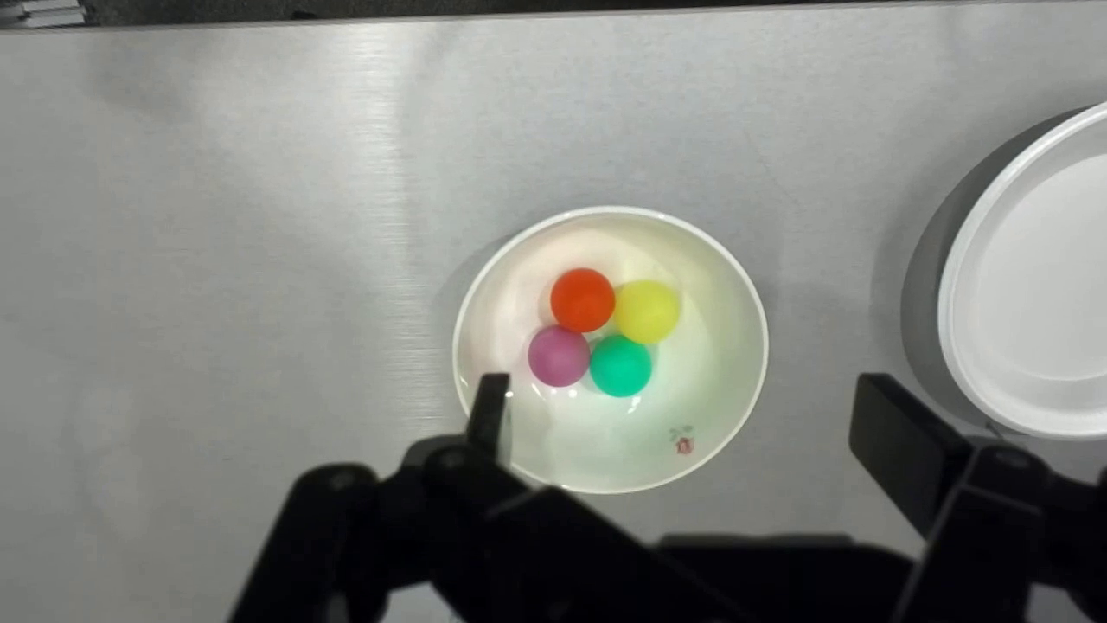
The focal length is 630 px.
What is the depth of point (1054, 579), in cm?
11.5
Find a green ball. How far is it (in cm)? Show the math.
Location: (619, 365)
Endpoints: (591, 355), (649, 379)
Span in pixels = √((649 - 591)² + (379 - 355)²) = 63 px
Physical span ≈ 3.8 cm
Depth = focal length × physical span / span in pixels = 630 × 3.8 / 63 = 38.0 cm
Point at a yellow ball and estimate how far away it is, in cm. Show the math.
Location: (649, 311)
Endpoints: (614, 308), (679, 316)
Span in pixels = √((679 - 614)² + (316 - 308)²) = 65 px
Physical span ≈ 3.9 cm
Depth = focal length × physical span / span in pixels = 630 × 3.9 / 65 = 37.8 cm
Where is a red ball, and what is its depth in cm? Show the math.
Location: (584, 300)
Endpoints: (549, 301), (615, 301)
Span in pixels = 615 - 549 = 66 px
Physical span ≈ 3.9 cm
Depth = focal length × physical span / span in pixels = 630 × 3.9 / 66 = 37.2 cm
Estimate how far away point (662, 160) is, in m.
0.39
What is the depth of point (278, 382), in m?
0.44
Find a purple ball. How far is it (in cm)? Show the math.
Location: (559, 356)
Endpoints: (529, 346), (587, 369)
Span in pixels = √((587 - 529)² + (369 - 346)²) = 62 px
Physical span ≈ 3.9 cm
Depth = focal length × physical span / span in pixels = 630 × 3.9 / 62 = 39.6 cm
